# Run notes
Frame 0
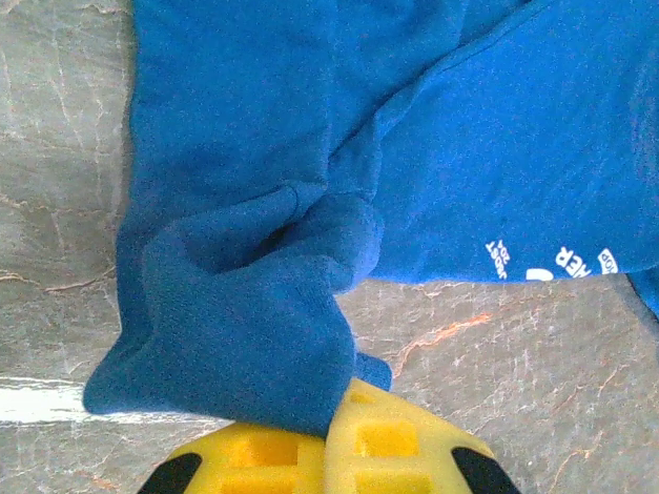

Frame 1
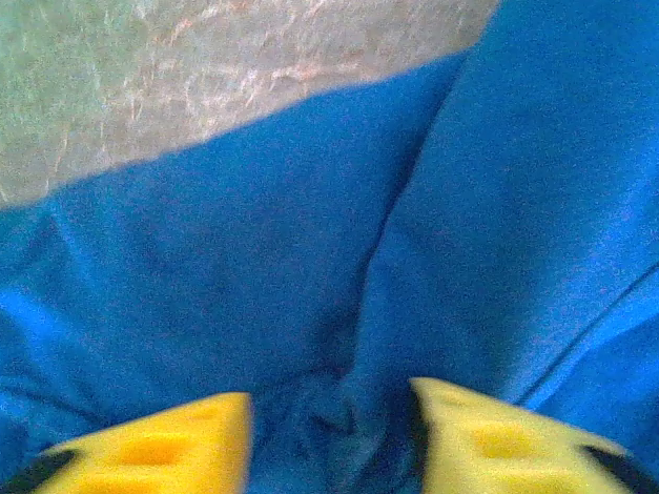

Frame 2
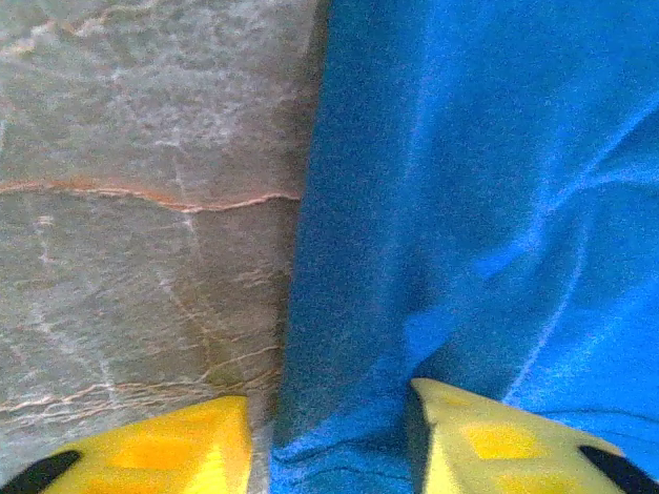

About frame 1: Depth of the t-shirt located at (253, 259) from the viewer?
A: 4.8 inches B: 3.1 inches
A: 4.8 inches

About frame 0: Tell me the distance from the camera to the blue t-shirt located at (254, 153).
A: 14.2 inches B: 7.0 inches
B: 7.0 inches

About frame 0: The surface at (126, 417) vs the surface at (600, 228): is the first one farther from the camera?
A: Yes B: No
B: No

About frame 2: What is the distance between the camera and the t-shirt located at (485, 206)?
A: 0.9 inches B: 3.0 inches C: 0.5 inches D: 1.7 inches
B: 3.0 inches

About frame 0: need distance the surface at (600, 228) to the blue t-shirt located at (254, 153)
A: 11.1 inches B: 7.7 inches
A: 11.1 inches

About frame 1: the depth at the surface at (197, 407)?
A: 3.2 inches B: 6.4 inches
A: 3.2 inches

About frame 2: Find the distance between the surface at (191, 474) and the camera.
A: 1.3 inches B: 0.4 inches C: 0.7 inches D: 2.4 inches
D: 2.4 inches

